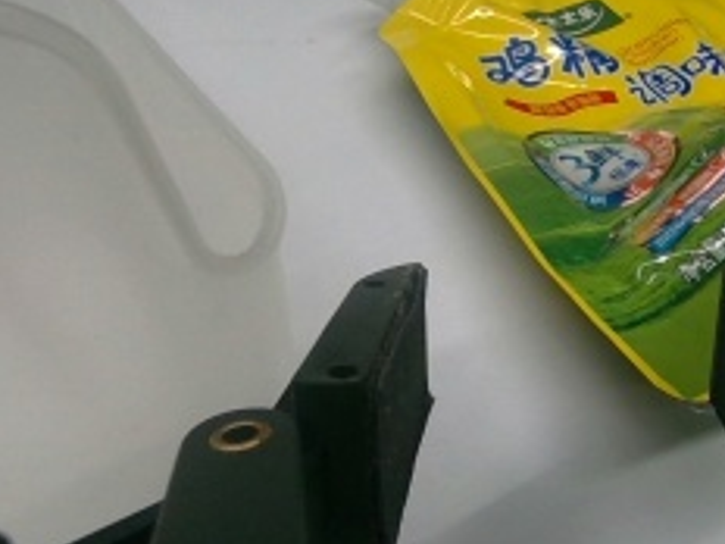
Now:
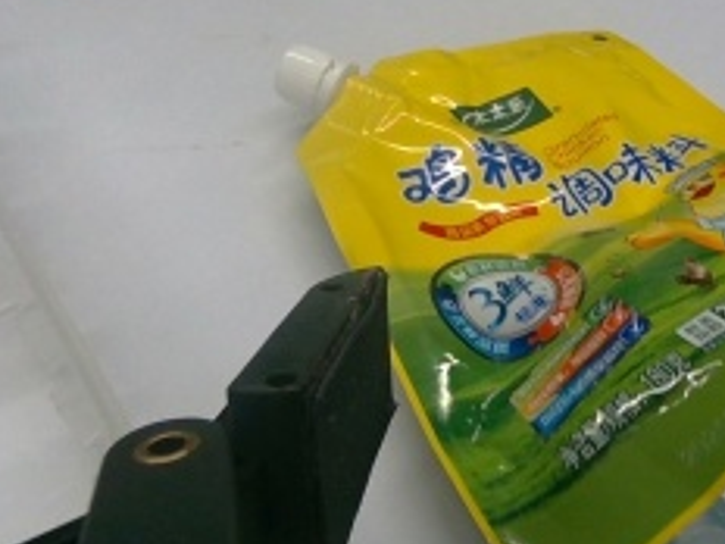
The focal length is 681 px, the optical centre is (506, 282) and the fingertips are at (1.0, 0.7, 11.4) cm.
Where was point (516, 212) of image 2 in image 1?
[596, 99]
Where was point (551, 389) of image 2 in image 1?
[661, 219]
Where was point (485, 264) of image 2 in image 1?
[572, 137]
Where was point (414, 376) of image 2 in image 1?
[519, 214]
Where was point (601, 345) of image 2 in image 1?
[710, 180]
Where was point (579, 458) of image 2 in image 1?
[700, 271]
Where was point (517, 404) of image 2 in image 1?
[626, 236]
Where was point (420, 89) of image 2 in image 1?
out of view
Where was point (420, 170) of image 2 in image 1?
[500, 57]
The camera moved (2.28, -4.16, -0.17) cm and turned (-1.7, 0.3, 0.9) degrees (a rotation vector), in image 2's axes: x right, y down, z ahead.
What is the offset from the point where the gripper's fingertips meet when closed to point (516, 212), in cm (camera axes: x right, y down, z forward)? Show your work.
Same point in image 1: (596, 99)
Lens distortion: small
Corrected for the turn = (596, 99) rotated by (1.7, -0.3, -0.9) degrees = (590, 76)
Shift in y = 76 - 212 = -136 px
Pixels from centre = 76 - 282 = -206 px
Depth = (focal length * move down - pixels from centre * move ahead) / shift = (681 * (-4.16) - (-206) * (-0.17)) / (-136) = (-2832.96 - 35.02) / (-136) = -2867.98 / (-136) = 21.1 cm
Right of the camera = (x - centre x) * depth / focal length = (516 - 506) * 21.1 / 681 = 0.3 cm
Down from the camera = (y - centre y) * depth / focal length = (212 - 282) * 21.1 / 681 = -2.2 cm
Offset = (right, down, depth) - fingertips = (0.3, -2.2, 21.1) - (1.0, 0.7, 11.4) = (-0.7, -2.9, 9.7) cm
Between the fingers? no
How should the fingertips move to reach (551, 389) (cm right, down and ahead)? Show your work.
Same point in image 1: (661, 219)
Lens distortion: small
Corrected for the turn = (661, 219) rotated by (1.7, -0.3, -0.9) degrees = (657, 196)
Shift in y = 196 - 389 = -193 px
Pixels from centre = 196 - 282 = -86 px
Depth = (focal length * move down - pixels from centre * move ahead) / shift = (681 * (-4.16) - (-86) * (-0.17)) / (-193) = (-2832.96 - 14.62) / (-193) = -2847.58 / (-193) = 14.8 cm
Right of the camera = (x - centre x) * depth / focal length = (551 - 506) * 14.8 / 681 = 1.0 cm
Down from the camera = (y - centre y) * depth / focal length = (389 - 282) * 14.8 / 681 = 2.3 cm
Offset = (right, down, depth) - fingertips = (1.0, 2.3, 14.8) - (1.0, 0.7, 11.4) = (0.0, 1.6, 3.4) cm
Between the fingers? no
